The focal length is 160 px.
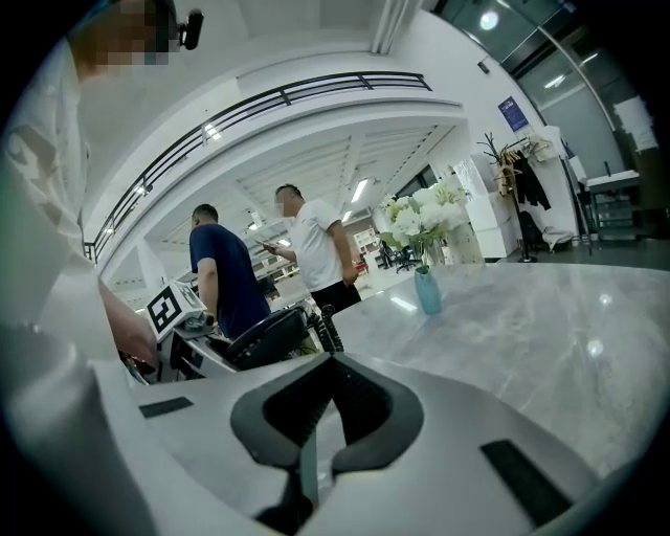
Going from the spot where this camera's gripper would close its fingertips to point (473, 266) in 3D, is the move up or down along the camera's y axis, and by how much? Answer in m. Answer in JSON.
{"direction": "up", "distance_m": 0.065}

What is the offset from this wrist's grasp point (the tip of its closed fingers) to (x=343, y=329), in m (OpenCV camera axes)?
(0.034, 0.143, 0.394)

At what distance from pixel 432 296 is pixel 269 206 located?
3483 mm

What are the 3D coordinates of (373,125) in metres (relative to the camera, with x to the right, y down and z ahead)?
(0.498, -1.923, 1.643)

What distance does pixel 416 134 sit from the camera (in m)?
2.250

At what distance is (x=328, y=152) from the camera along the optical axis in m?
2.173

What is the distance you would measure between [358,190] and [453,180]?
2.011m

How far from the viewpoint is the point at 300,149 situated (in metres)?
1.693

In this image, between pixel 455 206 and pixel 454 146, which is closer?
pixel 455 206

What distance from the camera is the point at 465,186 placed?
2022 mm

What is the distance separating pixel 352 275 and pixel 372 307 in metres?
0.384

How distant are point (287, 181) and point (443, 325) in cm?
300.0

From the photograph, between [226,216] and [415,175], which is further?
[415,175]

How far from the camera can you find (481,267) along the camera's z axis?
1.476 feet

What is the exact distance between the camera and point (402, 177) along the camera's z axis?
12.254ft

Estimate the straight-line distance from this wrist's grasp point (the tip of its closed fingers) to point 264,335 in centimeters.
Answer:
12.7

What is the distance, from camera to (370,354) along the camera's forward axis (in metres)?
0.324

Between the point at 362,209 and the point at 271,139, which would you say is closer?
the point at 271,139

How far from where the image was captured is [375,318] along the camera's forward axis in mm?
480

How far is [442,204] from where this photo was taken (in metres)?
0.221

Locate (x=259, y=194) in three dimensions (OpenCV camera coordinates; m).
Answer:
(-1.352, -1.332, 2.483)

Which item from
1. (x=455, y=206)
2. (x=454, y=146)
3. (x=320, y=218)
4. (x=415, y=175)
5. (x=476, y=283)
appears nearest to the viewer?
(x=455, y=206)

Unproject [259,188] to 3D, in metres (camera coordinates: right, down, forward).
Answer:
(-1.286, -1.356, 2.341)

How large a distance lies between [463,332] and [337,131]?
2.273 metres

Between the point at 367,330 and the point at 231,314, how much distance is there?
641 millimetres

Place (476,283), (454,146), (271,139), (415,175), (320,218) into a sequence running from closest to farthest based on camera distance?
(476,283) < (320,218) < (271,139) < (454,146) < (415,175)

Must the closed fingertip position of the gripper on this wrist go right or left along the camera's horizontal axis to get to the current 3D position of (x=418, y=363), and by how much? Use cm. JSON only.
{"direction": "right", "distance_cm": 15.2}
